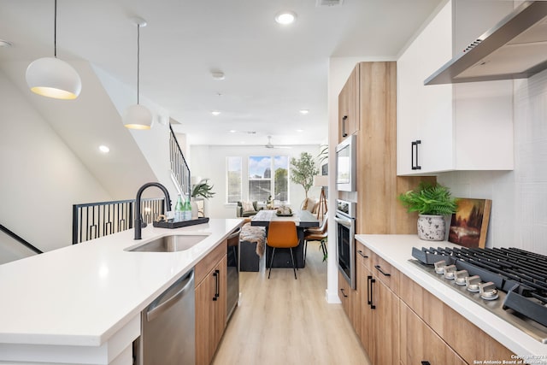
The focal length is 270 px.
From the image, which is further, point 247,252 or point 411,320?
point 247,252

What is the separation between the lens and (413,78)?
189 cm

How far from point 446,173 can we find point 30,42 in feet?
13.4

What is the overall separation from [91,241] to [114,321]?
130cm

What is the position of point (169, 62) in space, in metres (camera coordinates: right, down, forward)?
(-1.21, -1.39, 3.13)

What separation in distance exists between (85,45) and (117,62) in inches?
15.5

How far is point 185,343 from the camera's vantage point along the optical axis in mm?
1331

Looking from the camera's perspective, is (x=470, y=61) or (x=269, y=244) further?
(x=269, y=244)

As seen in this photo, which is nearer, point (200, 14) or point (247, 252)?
point (200, 14)

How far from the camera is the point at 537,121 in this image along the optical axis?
131cm

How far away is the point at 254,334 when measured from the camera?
2.36 m

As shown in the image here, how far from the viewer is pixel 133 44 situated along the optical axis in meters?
2.72

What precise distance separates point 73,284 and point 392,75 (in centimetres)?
242

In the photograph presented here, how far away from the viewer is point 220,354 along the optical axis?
207 cm

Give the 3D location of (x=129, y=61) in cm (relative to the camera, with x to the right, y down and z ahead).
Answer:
(-165, -139, 308)

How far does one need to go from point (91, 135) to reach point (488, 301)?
4.90 m

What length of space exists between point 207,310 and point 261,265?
9.51 feet

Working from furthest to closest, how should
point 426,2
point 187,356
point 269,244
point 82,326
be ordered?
point 269,244
point 426,2
point 187,356
point 82,326

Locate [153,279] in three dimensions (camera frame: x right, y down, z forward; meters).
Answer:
(-0.47, 0.38, 1.05)

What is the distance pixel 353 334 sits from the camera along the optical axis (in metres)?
2.35

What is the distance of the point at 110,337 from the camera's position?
0.73m

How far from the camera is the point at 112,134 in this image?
4.07 metres

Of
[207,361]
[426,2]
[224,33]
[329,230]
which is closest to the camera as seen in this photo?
[207,361]
